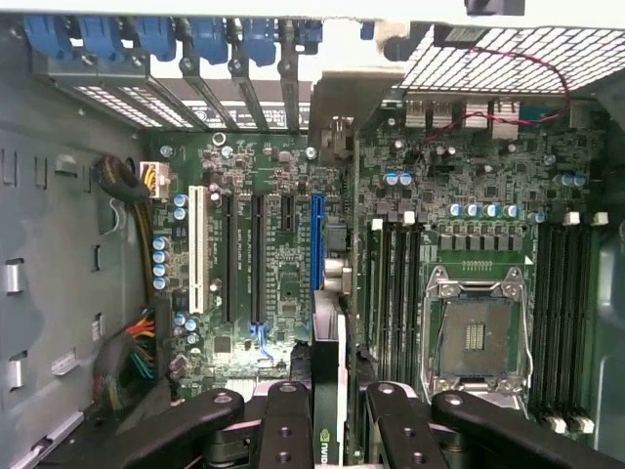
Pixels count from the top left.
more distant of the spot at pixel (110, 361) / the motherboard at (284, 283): the motherboard at (284, 283)
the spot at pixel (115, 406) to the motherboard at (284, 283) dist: 12.5cm
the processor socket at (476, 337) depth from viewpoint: 28.0cm
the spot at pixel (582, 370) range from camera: 28.0cm
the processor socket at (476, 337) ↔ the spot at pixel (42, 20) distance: 30.1cm
